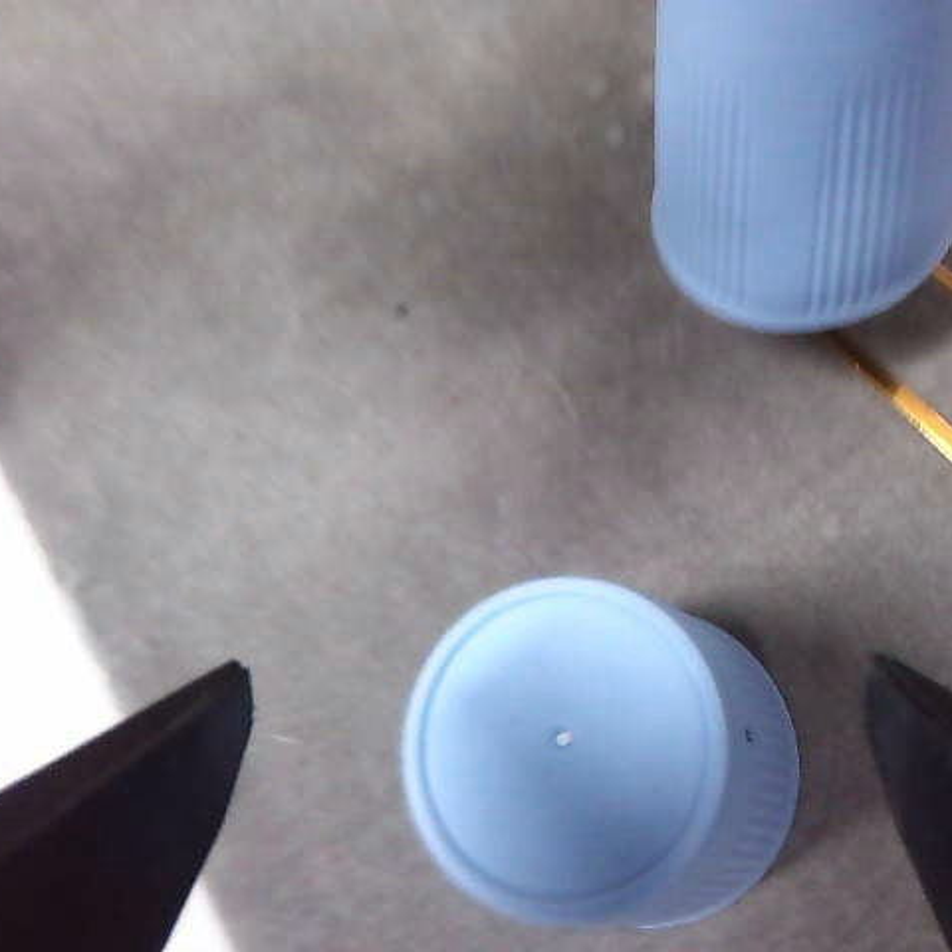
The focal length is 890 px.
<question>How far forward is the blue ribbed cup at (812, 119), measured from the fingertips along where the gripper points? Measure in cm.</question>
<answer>about 7.8 cm</answer>
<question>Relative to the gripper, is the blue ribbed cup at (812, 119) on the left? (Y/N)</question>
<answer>N</answer>
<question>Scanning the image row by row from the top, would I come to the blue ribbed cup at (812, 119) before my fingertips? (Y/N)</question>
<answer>Y</answer>
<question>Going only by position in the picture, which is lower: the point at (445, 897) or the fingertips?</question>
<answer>the point at (445, 897)</answer>
